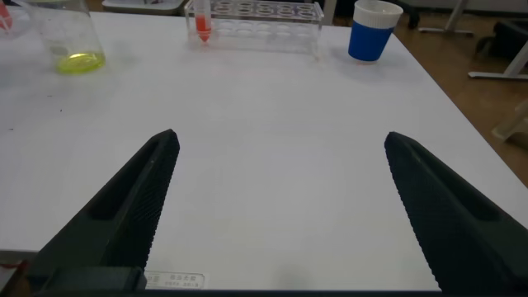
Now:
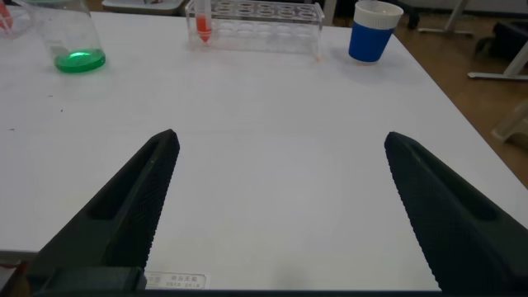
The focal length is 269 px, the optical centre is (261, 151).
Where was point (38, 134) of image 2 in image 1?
[37, 133]
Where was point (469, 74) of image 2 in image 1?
[470, 74]
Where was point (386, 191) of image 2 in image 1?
[386, 191]
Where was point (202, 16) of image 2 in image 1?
[201, 15]
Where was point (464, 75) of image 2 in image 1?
[465, 74]
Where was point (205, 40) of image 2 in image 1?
[204, 40]
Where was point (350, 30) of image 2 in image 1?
[349, 29]
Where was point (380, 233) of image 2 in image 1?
[380, 233]
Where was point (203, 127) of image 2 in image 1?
[202, 127]
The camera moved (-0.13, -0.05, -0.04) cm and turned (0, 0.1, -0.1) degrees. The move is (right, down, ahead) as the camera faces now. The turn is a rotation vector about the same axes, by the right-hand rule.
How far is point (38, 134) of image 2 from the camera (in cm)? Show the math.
In image 1: (37, 133)
Lens distortion: small
Corrected for the turn = (37, 133) rotated by (0, -0.1, 0.1) degrees = (36, 133)
Parallax in x = 36 - 38 = -2 px, too small to triangulate
Depth by eye ~ 32.0 cm
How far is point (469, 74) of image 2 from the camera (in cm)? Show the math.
In image 1: (470, 74)
Lens distortion: small
Corrected for the turn = (470, 74) rotated by (0, -0.1, 0.1) degrees = (469, 74)
Parallax in x = 469 - 469 = 0 px, too small to triangulate
Depth by eye ~ 200.8 cm
